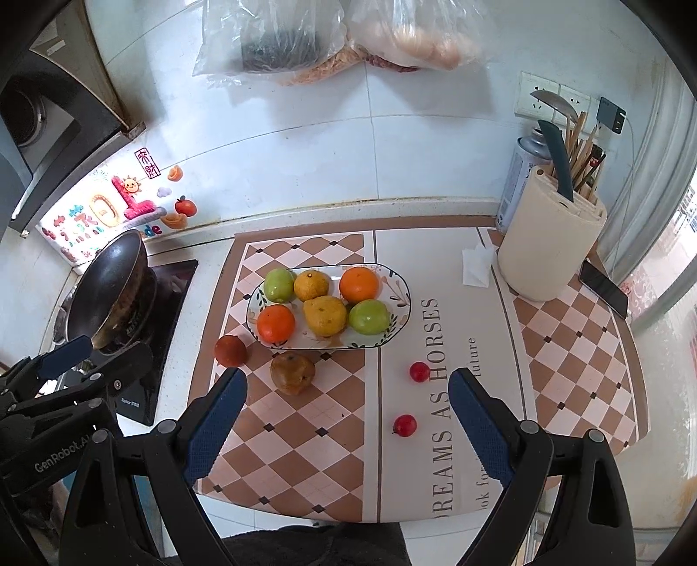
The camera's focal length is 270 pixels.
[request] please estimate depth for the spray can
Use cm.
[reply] Around 37.9cm
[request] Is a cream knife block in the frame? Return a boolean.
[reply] True
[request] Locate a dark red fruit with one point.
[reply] (230, 350)
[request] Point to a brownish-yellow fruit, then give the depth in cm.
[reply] (292, 373), 35.0cm
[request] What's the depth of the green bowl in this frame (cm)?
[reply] I can't answer that: there isn't a green bowl in the photo.
